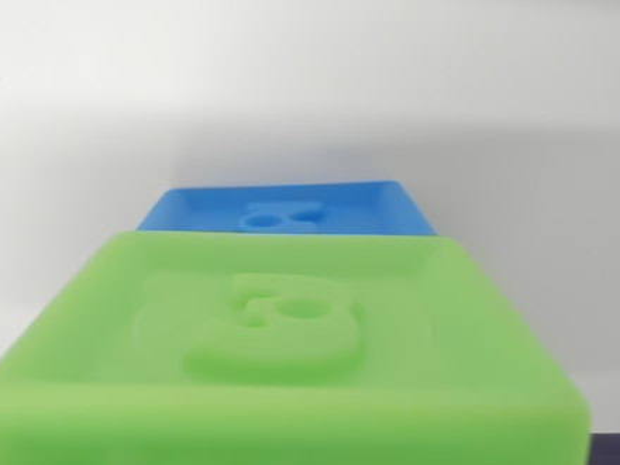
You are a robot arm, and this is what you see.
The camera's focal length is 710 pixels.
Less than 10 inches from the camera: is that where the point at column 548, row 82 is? yep
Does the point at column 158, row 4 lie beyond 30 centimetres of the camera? nope
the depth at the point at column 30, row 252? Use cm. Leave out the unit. 16.7
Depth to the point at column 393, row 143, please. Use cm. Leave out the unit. 16.2
